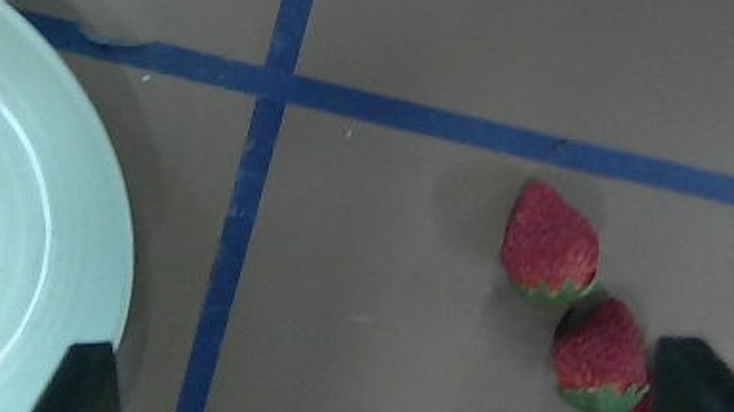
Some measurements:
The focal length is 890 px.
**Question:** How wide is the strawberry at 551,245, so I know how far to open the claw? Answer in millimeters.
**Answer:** 31mm.

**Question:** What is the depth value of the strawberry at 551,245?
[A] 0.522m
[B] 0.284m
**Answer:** [B] 0.284m

